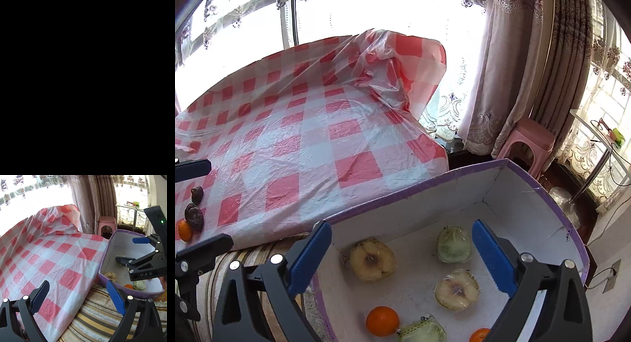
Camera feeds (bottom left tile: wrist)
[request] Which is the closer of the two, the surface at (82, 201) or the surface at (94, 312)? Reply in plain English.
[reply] The surface at (94, 312).
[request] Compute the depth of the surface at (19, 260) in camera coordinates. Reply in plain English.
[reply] Its depth is about 33 centimetres.
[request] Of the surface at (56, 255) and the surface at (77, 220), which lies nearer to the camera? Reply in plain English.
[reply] The surface at (56, 255), by the look of it.
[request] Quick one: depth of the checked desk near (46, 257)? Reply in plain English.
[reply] Estimated at 31 centimetres.
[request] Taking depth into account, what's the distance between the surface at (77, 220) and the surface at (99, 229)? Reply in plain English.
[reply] Around 85 centimetres, point to point.
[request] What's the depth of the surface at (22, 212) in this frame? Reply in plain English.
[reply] It's roughly 45 centimetres from the lens.
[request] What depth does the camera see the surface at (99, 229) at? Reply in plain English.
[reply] It's 119 centimetres away.
